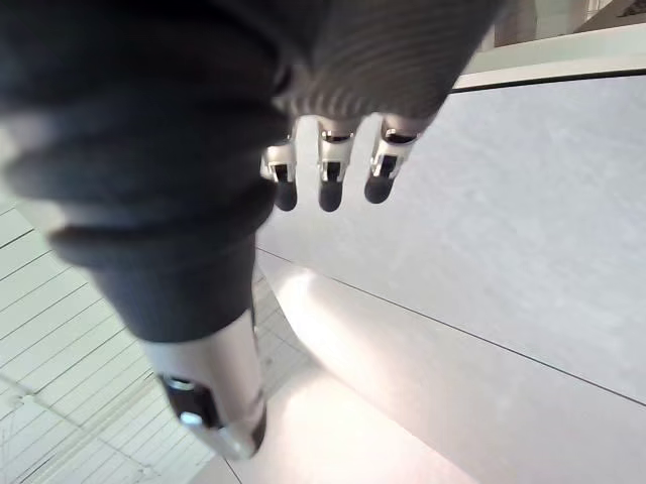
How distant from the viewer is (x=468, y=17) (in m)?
0.06

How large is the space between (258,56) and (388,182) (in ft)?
0.40

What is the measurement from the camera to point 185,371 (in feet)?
0.22

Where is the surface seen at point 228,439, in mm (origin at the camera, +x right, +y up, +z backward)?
(-23, -49, -81)

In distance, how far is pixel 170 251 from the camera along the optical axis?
51 mm

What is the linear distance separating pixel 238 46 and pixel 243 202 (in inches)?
0.96

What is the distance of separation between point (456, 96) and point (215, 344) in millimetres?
513

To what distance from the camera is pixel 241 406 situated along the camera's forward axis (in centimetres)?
7.8

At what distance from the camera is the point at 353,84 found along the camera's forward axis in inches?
2.67

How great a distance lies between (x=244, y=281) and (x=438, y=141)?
0.53m

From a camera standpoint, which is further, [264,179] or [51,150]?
[264,179]

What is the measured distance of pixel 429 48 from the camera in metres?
0.06

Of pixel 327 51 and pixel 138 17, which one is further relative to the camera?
pixel 327 51

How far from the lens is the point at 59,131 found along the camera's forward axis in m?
0.04

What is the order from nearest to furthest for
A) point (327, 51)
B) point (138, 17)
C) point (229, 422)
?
1. point (138, 17)
2. point (327, 51)
3. point (229, 422)

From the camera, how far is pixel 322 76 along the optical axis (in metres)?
0.06

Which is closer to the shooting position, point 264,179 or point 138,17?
point 138,17

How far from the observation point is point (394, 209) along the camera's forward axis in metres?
0.64

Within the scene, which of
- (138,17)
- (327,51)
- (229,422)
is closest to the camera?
(138,17)

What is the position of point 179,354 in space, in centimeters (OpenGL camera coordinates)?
(-2.8, -2.1, -6.4)

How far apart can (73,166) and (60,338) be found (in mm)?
1619

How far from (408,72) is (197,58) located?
48 millimetres

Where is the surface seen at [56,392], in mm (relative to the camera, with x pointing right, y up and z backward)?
(-1139, -610, -1323)
